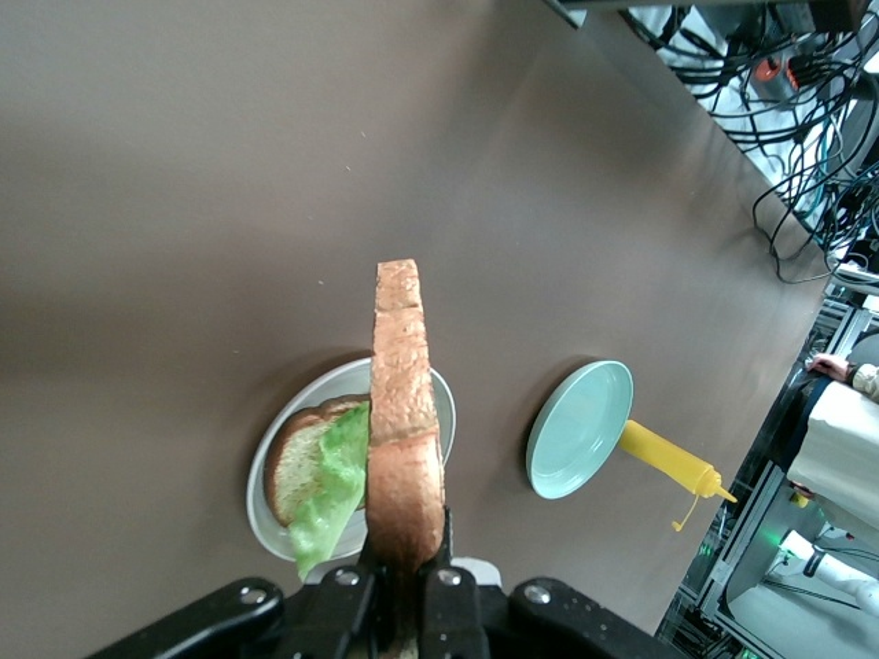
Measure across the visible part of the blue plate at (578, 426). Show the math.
True span ~ 19.3 cm
Opposite edges: (536, 491), (621, 364)
Span in pixels = sqrt((621 - 536)**2 + (491 - 364)**2) = 153 px
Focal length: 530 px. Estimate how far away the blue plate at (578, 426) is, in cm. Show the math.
Depth = focal length * true span / span in pixels = 530 * 19.3 / 153 = 66.9 cm
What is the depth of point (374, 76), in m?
0.35
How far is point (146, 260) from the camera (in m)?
0.31
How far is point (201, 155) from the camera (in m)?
0.31
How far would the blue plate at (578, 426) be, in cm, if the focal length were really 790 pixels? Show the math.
Depth = focal length * true span / span in pixels = 790 * 19.3 / 153 = 99.7 cm
